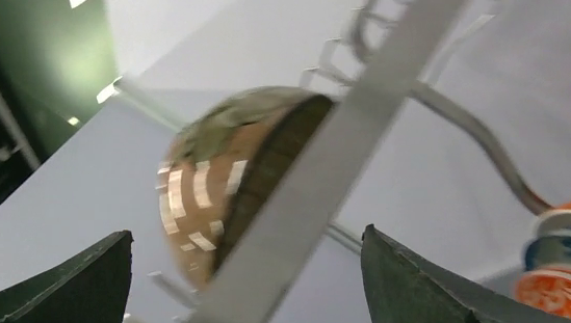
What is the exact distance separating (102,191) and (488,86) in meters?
0.81

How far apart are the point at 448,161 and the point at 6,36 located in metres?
1.75

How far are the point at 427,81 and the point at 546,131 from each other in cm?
16.1

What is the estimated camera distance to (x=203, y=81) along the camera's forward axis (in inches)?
37.09

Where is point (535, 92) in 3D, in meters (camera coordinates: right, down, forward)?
(0.301, -0.082, 0.572)

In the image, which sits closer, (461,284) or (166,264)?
(461,284)

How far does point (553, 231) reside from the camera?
0.45m

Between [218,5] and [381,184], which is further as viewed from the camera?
[381,184]

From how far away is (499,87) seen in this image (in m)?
0.59

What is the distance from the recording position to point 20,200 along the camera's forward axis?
957mm

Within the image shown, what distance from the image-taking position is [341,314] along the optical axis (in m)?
0.99

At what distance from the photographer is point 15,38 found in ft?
5.58

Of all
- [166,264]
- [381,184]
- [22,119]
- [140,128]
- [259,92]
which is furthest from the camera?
[22,119]

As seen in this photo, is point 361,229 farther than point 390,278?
Yes

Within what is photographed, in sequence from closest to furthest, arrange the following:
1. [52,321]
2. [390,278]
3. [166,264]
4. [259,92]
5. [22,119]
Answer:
[52,321] → [390,278] → [259,92] → [166,264] → [22,119]

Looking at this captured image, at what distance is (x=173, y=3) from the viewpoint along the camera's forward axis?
0.82 metres

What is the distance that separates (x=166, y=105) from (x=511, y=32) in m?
0.79

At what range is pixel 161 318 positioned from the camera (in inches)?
35.72

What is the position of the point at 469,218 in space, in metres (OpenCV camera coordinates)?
(0.318, 0.100, 0.800)

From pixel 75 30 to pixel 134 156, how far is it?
68.1 cm

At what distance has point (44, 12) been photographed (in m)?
1.48

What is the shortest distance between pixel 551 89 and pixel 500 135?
0.10 meters

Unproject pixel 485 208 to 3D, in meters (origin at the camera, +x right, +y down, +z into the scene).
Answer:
(0.326, 0.078, 0.759)
